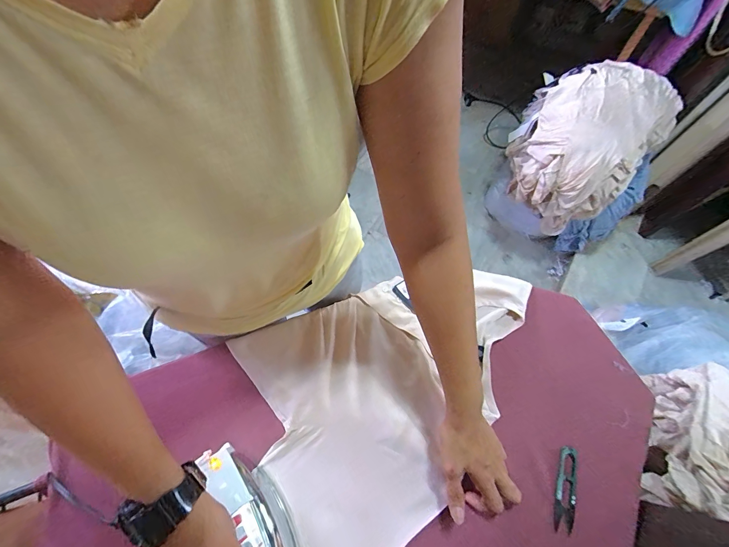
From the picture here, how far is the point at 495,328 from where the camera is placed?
0.525m

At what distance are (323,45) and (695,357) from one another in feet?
4.172

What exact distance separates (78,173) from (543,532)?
0.594 metres

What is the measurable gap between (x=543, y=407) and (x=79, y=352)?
0.570 m

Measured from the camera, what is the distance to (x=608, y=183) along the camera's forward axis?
3.696 ft

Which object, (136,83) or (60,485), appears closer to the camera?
(136,83)

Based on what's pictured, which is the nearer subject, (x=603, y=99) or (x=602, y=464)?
(x=602, y=464)

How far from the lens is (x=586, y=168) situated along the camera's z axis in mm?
1074

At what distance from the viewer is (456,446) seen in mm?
386

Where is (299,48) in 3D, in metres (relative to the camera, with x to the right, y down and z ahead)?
(-0.038, -0.134, 0.190)

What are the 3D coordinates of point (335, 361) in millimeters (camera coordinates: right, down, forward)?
(-47, 142, 513)

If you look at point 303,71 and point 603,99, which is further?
point 603,99

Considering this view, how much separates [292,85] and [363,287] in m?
0.484

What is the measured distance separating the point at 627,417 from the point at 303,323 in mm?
500

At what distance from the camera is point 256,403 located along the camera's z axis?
0.488 meters

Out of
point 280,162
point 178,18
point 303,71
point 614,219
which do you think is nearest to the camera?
point 178,18

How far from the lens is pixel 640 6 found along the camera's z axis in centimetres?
119.6

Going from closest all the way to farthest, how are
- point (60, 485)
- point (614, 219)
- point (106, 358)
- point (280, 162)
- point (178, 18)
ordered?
point (178, 18) → point (280, 162) → point (106, 358) → point (60, 485) → point (614, 219)

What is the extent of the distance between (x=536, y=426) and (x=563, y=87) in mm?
1229

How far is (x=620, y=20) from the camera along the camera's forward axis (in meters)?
1.292

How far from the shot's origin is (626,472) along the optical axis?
41.6cm

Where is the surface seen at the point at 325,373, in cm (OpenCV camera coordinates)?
(-6.1, 15.8, 50.4)

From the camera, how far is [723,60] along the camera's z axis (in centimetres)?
102.0
